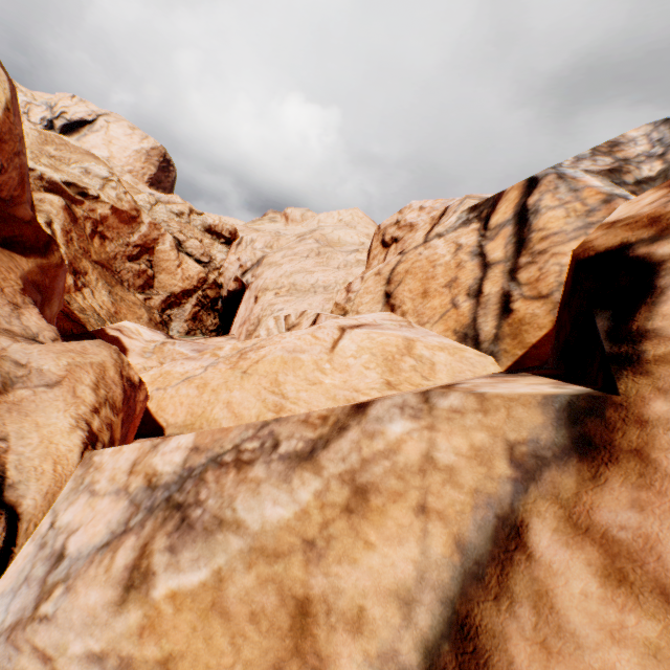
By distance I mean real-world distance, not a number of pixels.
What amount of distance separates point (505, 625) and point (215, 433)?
11.4 feet

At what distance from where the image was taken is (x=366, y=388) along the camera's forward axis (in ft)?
28.9

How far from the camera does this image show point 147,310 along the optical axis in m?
23.1

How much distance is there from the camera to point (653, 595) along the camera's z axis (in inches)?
74.3

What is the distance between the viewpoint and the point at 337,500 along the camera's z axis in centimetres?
317

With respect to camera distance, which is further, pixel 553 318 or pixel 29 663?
pixel 553 318

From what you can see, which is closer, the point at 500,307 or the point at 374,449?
the point at 374,449

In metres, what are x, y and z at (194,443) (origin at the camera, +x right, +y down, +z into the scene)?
(-1.82, 1.40, 4.34)

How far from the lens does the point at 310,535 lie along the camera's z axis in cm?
309

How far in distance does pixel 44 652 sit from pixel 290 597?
7.59 feet

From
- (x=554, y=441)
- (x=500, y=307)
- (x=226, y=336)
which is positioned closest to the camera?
(x=554, y=441)

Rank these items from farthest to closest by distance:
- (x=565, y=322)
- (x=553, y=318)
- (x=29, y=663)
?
(x=553, y=318)
(x=565, y=322)
(x=29, y=663)

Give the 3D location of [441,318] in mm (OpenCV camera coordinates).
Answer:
(3504, -535, 11047)

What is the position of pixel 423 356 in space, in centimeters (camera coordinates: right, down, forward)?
(248, 60, 941)

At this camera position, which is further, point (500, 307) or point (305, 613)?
point (500, 307)

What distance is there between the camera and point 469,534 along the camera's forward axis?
2.71 m

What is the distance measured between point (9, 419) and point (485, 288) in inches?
433

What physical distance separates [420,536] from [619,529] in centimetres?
138

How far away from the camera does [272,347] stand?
10.9 metres

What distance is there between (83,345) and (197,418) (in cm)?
339

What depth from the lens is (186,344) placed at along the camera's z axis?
15406mm

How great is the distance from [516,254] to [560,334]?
5.97 m

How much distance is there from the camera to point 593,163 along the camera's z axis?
11.1m
